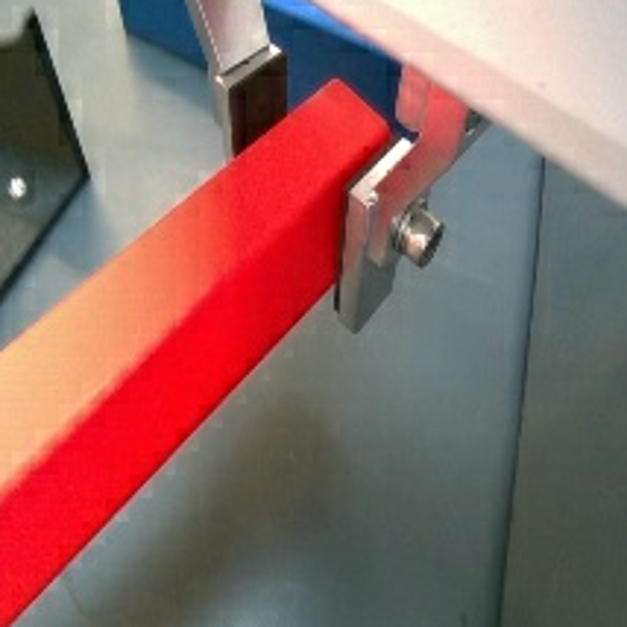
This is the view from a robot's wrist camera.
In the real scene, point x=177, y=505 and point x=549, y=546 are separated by 14 cm, point to point.
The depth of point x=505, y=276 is 24 cm.
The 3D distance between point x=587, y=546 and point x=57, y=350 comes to 17 cm.
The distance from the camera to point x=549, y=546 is 16 cm.
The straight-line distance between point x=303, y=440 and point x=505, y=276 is 13 cm.
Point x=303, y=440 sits 20 cm from the camera.
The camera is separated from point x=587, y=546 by 15 cm.
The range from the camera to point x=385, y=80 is 25 cm.
